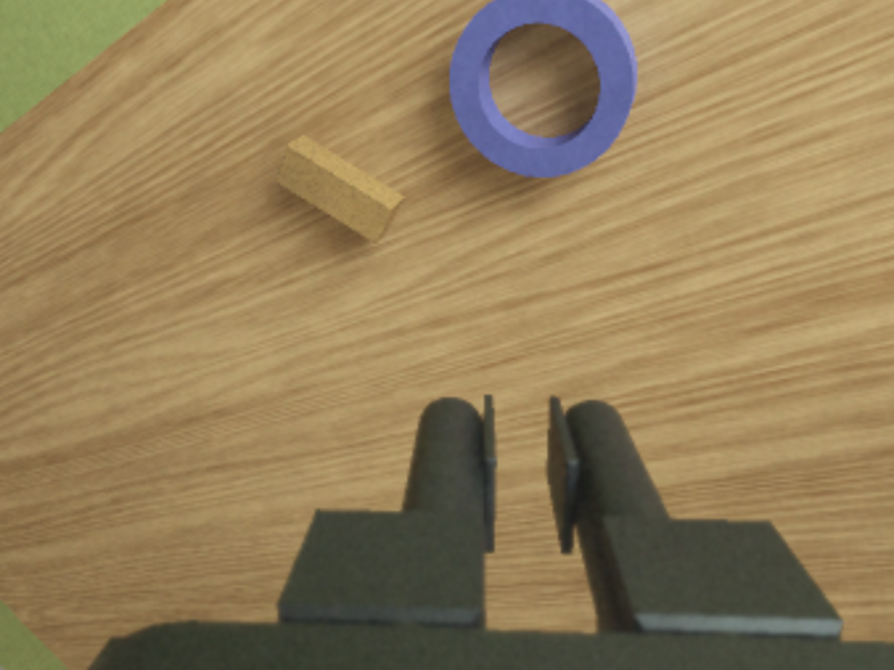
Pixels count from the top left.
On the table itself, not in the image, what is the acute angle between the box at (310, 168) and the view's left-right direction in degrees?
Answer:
25
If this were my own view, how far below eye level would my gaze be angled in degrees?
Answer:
50
